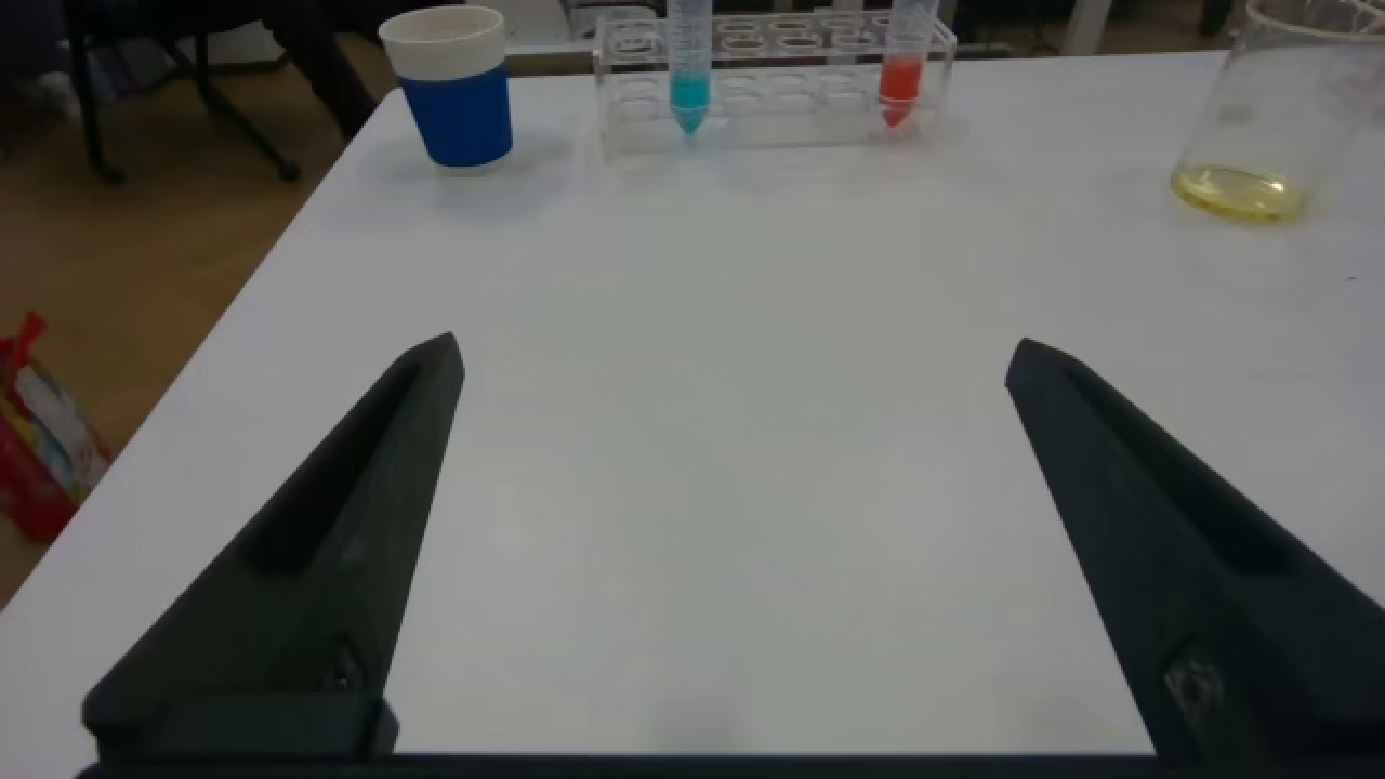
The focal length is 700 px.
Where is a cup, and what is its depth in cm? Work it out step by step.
Location: (444, 42)
Edges: (405, 93), (506, 87)
Size in the image = sqrt((506 - 405)^2 + (93 - 87)^2) = 101 px
True size: about 6.4 cm
Distance = focal length * true size / size in the image = 700 * 6.4 / 101 = 44.4 cm
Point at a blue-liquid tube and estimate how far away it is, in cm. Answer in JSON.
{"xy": [695, 107], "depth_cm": 48.3}
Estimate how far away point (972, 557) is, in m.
0.262
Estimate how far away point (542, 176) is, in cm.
48.7
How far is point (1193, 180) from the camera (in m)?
0.428
